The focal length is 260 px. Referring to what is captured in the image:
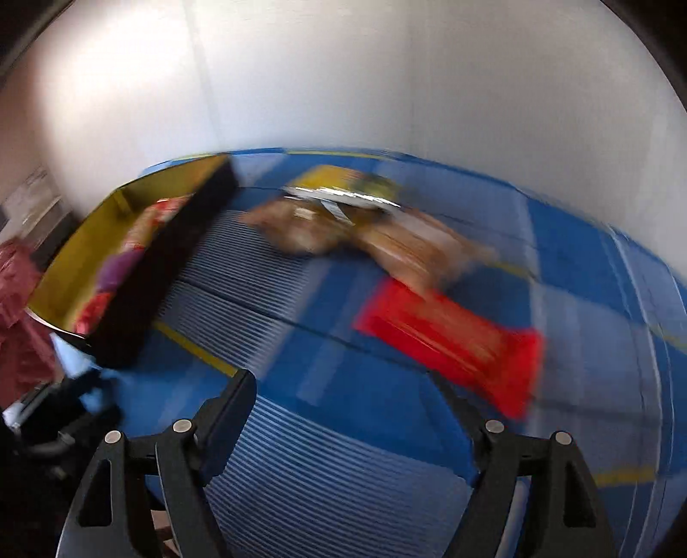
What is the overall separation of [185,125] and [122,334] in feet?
1.762

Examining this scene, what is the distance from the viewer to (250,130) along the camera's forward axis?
404 millimetres

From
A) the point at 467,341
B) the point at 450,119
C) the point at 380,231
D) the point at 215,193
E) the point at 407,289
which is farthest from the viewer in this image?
the point at 450,119

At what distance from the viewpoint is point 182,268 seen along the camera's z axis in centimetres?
22.0

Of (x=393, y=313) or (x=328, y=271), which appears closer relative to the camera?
(x=393, y=313)

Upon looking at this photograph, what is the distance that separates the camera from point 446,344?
0.137 m

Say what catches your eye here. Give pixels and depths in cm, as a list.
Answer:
- tin [172,258]: 20.3 cm
- brown pack [411,249]: 16.5 cm
- yellow-brown bag [309,228]: 19.8 cm
- red packet [450,339]: 13.8 cm

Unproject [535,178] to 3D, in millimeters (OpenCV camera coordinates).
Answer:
(291, -179, 279)

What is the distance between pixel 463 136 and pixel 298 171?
0.786 ft

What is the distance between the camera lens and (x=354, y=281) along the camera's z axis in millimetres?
189

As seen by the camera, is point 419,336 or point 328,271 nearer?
point 419,336

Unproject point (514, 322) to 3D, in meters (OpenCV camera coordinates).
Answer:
(0.124, 0.016, 0.155)

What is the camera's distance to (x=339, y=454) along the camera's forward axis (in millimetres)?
119

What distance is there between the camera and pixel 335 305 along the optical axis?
0.178 meters

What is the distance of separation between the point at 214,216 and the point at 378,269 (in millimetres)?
195

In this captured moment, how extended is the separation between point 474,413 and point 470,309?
0.349 ft

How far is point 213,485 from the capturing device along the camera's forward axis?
0.108m

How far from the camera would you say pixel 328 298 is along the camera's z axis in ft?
0.597
